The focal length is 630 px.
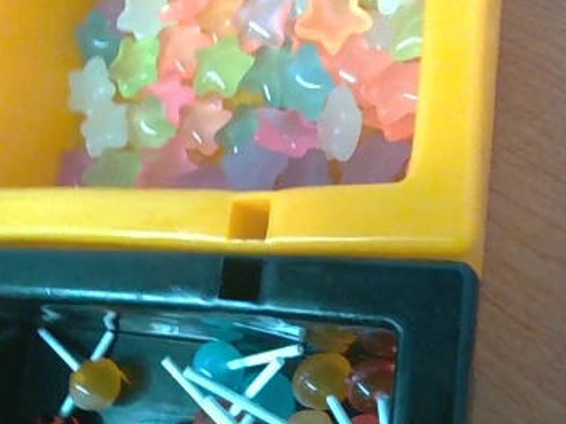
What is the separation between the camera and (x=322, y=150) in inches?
6.77

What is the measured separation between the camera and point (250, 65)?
19.5 centimetres

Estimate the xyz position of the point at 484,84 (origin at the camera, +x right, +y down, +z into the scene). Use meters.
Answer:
(0.031, -0.019, 0.096)

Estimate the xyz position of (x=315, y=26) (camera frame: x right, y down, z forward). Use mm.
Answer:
(9, -52, 181)

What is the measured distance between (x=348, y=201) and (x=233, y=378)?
3.42 inches

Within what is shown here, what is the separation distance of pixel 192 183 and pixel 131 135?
0.105 ft

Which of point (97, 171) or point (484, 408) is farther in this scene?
point (97, 171)

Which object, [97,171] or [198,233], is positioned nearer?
[198,233]

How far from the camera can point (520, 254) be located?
15.7 cm

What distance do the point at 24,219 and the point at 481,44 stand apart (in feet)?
0.281

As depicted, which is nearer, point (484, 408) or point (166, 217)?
point (166, 217)

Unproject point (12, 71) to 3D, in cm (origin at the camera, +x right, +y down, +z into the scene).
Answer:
(-8.3, -4.3, 19.9)

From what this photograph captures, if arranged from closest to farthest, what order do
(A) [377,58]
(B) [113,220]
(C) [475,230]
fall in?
(C) [475,230] → (B) [113,220] → (A) [377,58]

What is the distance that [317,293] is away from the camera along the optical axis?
92 millimetres

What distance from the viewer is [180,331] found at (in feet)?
0.591

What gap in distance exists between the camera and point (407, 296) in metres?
0.086

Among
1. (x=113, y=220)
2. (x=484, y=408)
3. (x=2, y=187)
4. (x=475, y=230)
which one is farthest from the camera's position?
(x=2, y=187)

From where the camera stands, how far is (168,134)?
20.0 cm

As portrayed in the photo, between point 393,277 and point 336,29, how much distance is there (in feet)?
0.354

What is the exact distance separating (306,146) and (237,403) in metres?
0.071

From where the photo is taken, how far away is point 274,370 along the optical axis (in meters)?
0.161

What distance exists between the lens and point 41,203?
11.8 centimetres

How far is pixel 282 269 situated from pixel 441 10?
0.156ft
